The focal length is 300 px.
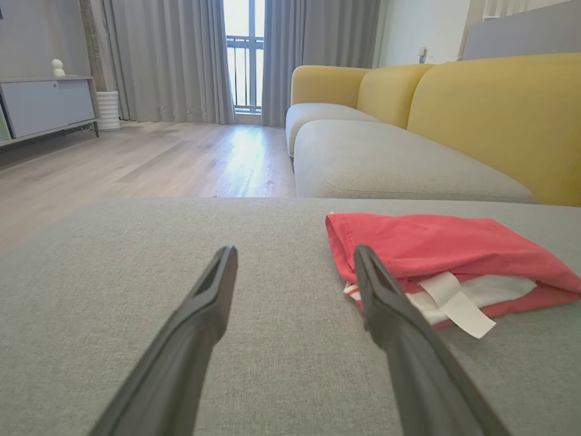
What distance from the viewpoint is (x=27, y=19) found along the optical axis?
7.218 ft

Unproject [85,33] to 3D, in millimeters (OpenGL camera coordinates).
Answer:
(-1882, 1698, -2701)

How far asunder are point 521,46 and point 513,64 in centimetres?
48.5

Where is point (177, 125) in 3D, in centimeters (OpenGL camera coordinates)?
(-125.5, 102.7, -333.2)

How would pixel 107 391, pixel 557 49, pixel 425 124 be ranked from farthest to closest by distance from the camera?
pixel 425 124 → pixel 557 49 → pixel 107 391

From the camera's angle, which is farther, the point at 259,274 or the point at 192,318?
the point at 259,274

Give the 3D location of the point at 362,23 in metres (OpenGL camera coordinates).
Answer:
(0.788, 2.118, -3.259)

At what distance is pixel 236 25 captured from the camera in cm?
336.5

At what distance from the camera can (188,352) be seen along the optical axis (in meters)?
0.065

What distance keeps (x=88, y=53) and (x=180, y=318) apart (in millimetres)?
3642

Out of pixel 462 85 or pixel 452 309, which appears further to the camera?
pixel 462 85

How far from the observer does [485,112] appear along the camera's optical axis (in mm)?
986

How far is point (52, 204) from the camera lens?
1.320 meters

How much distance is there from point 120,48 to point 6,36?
1.401 m

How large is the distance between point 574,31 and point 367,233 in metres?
1.314

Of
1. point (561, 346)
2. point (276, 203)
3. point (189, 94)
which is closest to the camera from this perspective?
point (561, 346)

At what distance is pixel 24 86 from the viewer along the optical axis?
180.1 cm

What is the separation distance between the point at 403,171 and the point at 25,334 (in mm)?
727

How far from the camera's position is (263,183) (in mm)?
1702

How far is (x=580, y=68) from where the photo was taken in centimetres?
67.8

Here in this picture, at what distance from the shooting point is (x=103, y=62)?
294.1 cm

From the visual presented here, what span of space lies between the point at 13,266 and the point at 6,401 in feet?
0.604
